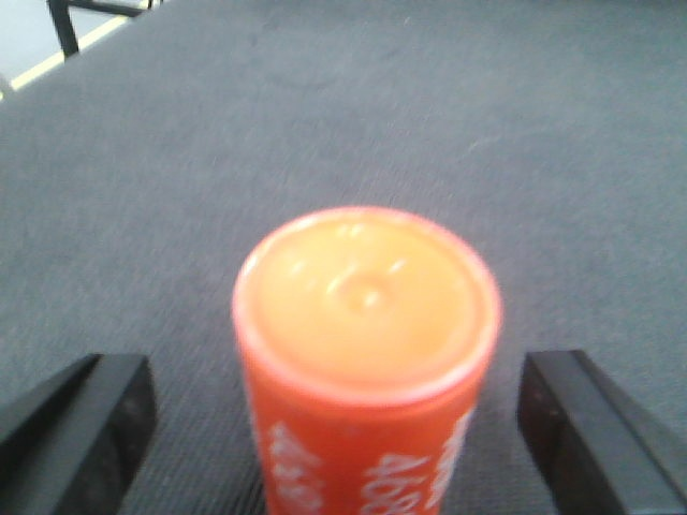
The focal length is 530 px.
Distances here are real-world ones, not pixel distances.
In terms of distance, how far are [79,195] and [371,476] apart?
19.4 centimetres

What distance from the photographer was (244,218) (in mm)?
231

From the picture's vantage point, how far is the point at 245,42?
37.1 centimetres

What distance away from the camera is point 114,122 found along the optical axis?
0.285m

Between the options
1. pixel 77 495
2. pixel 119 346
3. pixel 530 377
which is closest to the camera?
pixel 77 495

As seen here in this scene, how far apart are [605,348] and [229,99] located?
0.761ft

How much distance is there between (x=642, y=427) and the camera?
0.080 m

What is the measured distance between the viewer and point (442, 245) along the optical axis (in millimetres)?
104

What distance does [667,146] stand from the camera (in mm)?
272

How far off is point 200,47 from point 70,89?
9.2 centimetres

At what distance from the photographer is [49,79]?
327 mm

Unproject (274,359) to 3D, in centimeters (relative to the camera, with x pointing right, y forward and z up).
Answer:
(-0.9, 8.5, -2.0)

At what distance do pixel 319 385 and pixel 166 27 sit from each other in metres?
0.371

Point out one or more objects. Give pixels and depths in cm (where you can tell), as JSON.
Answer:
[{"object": "black leg", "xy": [61, 27]}, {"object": "orange cylinder", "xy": [366, 322], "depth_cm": 9.1}, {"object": "dark grey woven worktop", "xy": [483, 129], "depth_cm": 26.9}]

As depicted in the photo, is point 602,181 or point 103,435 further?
point 602,181

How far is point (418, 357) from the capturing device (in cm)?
8.6

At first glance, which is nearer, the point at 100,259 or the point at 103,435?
the point at 103,435

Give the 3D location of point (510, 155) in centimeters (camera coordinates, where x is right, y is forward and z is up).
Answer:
(8.2, 24.8, 3.7)
